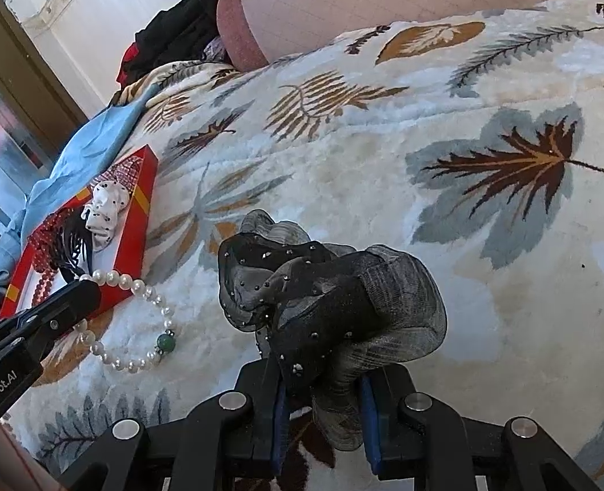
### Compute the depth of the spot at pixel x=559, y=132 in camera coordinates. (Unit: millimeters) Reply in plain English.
Seen from the camera, the spot at pixel x=559, y=132 lies at a depth of 191 millimeters.

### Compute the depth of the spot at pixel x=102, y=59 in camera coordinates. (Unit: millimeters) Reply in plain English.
The estimated depth of the spot at pixel x=102, y=59 from the camera is 1039 millimeters.

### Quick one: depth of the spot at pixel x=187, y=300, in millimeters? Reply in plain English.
Along the camera's viewing axis, the spot at pixel x=187, y=300 is 244 millimeters out.

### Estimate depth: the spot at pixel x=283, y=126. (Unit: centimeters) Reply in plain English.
The spot at pixel x=283, y=126 appears at a camera distance of 35.8 centimeters.

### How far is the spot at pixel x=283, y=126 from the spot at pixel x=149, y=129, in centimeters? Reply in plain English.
Measured point to point, the spot at pixel x=283, y=126 and the spot at pixel x=149, y=129 are 37.0 centimeters apart.

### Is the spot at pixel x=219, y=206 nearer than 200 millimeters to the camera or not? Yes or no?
no

